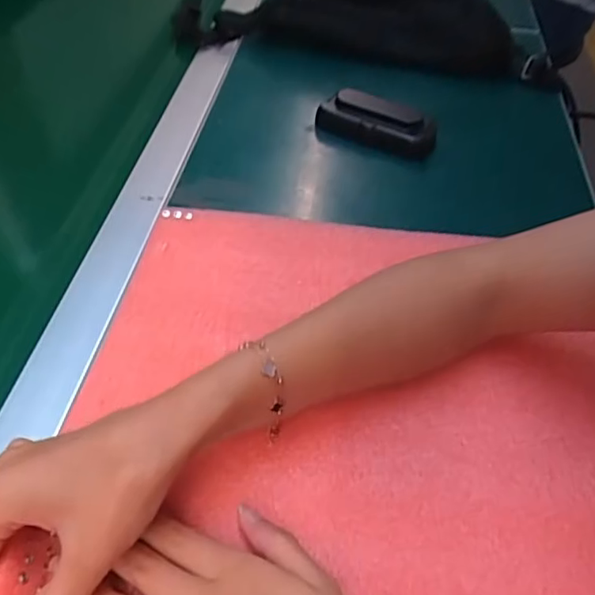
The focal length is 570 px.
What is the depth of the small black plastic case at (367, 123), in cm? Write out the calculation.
Edge pixels: (319, 104), (436, 141)
Actual size ≈ 10.8 cm
Size in the image = √((436 − 319)² + (141 − 104)²) = 123 px
Distance from the camera = focal length × actual size / size in the image = 570 × 10.8 / 123 = 50.0 cm
